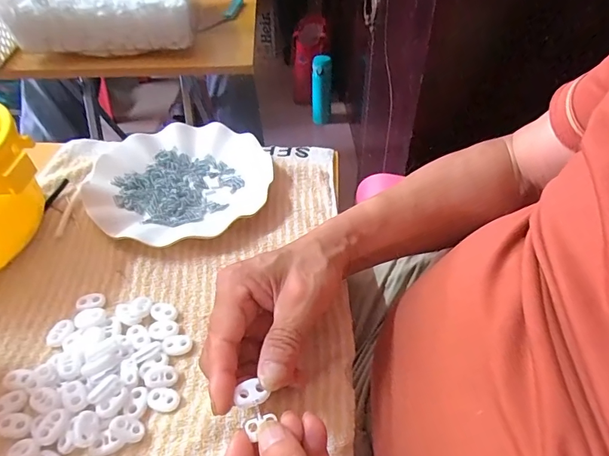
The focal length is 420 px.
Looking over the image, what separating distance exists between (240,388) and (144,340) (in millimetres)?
113

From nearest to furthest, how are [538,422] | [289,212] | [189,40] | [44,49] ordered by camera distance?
[538,422] → [289,212] → [44,49] → [189,40]

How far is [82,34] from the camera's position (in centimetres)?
65.4

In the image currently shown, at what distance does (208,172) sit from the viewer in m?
0.470

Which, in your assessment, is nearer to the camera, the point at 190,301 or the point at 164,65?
the point at 190,301

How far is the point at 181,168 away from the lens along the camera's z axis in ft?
1.546

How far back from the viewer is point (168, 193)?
0.442m

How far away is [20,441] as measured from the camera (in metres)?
0.279

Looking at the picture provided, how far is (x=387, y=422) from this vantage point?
27.2 centimetres

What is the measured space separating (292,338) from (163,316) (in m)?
0.133

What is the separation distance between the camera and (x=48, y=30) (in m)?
0.637

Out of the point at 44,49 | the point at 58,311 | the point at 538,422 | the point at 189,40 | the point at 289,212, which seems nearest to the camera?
the point at 538,422

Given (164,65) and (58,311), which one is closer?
(58,311)

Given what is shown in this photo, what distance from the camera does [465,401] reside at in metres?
0.228

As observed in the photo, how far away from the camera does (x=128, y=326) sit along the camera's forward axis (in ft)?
1.106

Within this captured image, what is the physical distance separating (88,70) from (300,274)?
58.0 cm

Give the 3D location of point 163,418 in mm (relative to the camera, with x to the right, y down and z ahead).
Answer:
(-96, 131, 292)

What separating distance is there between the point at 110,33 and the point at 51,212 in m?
0.363

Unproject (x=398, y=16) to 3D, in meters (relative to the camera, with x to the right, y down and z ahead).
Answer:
(0.150, -0.337, 0.663)

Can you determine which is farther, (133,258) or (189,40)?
(189,40)

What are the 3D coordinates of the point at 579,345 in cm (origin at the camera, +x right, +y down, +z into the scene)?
(13.4, 5.8, 19.8)

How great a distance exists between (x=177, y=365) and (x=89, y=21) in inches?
22.17

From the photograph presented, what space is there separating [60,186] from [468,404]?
1.433 feet
